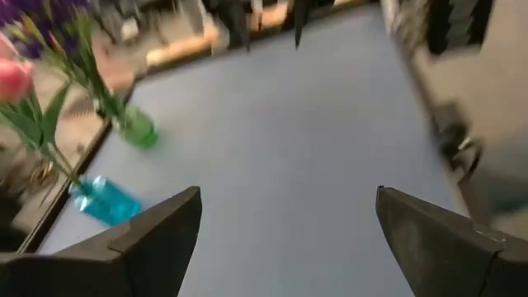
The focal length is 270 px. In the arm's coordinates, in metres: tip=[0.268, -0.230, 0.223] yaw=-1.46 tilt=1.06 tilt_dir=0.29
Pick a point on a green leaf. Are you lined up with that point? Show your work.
Green leaf: pixel (50, 120)
Going straight down, the gripper lands: below the image
Gap right in the image ≈ -0.301 m
Gap up in the image ≈ 0.180 m
Image right, in the arm's axes = (cos(yaw), sin(yaw)) = (cos(-1.46), sin(-1.46)) = (0.111, -0.994)
Image up, in the arm's axes = (-sin(yaw), cos(yaw)) = (0.994, 0.111)
Move = gap right * image right + gap up * image up = -0.301 * (0.111, -0.994) + 0.180 * (0.994, 0.111) = (0.146, 0.319) m
Goal = tip + move = (0.268, -0.230) + (0.146, 0.319) = (0.414, 0.089) m
Distance to move = sqrt(0.146^2 + 0.319^2) = 0.351 m
Lined up (within 0.02 m)? 0.351 >= 0.02, so no
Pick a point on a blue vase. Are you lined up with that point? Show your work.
Blue vase: pixel (101, 200)
Going straight down, the gripper lands: below the image
Gap right in the image ≈ -0.343 m
Gap up in the image ≈ 0.151 m
Image right, in the arm's axes = (cos(yaw), sin(yaw)) = (cos(-1.46), sin(-1.46)) = (0.111, -0.994)
Image up, in the arm's axes = (-sin(yaw), cos(yaw)) = (0.994, 0.111)
Move = gap right * image right + gap up * image up = -0.343 * (0.111, -0.994) + 0.151 * (0.994, 0.111) = (0.112, 0.358) m
Goal = tip + move = (0.268, -0.230) + (0.112, 0.358) = (0.380, 0.128) m
Distance to move = sqrt(0.112^2 + 0.358^2) = 0.375 m
Lined up (within 0.02 m)? 0.375 >= 0.02, so no
